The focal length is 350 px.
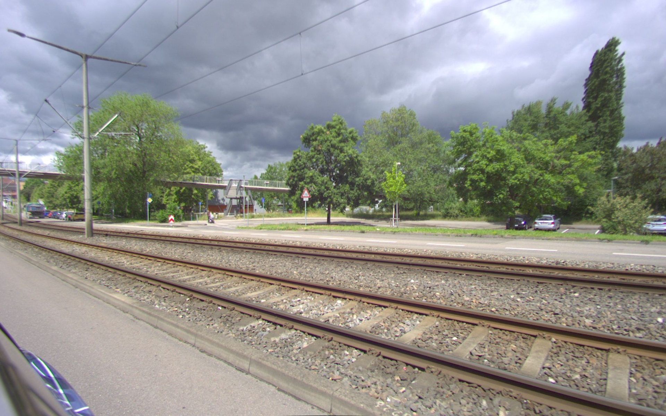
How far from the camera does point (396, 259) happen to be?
9.39 metres

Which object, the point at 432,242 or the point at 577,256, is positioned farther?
the point at 432,242

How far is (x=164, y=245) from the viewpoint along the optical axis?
46.2ft

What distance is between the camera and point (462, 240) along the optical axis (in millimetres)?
15736

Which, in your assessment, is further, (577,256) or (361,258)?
(577,256)

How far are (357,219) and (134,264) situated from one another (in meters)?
40.6

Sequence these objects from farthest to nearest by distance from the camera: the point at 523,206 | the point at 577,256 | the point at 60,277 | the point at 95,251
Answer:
the point at 523,206, the point at 95,251, the point at 577,256, the point at 60,277

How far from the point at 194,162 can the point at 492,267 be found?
249 feet

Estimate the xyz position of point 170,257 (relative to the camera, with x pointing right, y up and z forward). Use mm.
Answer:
(-5129, -1609, 11299)

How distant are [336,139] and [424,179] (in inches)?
572

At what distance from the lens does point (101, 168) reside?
44722mm

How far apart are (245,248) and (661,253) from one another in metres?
12.6

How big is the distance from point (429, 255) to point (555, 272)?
3.25 metres

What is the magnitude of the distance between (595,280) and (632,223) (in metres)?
18.8

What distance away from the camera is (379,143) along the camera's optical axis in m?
44.6

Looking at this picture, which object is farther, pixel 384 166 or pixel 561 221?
pixel 384 166

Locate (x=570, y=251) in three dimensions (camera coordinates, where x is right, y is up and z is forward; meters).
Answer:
(7.74, -1.38, 11.05)

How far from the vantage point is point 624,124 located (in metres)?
42.6

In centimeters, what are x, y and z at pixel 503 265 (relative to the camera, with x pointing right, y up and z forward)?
(406, -132, 801)

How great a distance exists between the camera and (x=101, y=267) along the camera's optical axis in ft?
31.1

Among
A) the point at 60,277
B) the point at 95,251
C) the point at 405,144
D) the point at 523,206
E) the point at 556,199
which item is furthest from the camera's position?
the point at 405,144

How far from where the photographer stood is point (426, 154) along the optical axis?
44058mm

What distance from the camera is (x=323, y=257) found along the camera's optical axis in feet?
31.3
